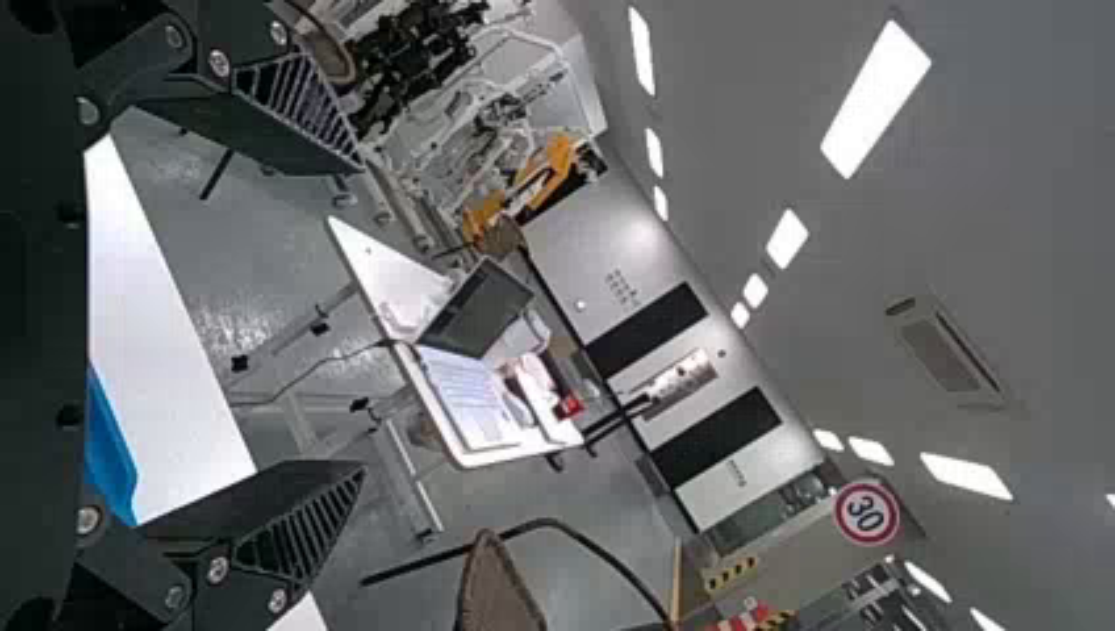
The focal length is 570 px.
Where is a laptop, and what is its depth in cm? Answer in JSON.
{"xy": [479, 308], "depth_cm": 127.5}
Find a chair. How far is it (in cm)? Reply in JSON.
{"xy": [500, 592], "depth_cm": 150.3}
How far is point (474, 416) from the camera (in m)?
1.196
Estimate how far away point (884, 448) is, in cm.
630.4
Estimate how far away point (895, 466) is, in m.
6.295
